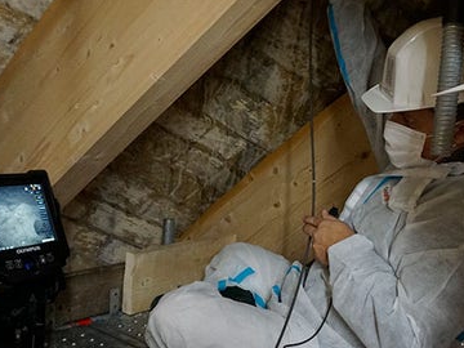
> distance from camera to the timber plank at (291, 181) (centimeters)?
175.9 centimeters
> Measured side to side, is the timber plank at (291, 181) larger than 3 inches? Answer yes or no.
yes
